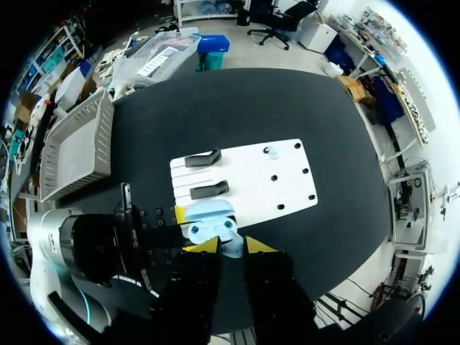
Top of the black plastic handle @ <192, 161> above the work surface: 1.8 inches
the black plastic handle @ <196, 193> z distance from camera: 10.2 inches
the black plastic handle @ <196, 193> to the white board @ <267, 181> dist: 5.6 inches
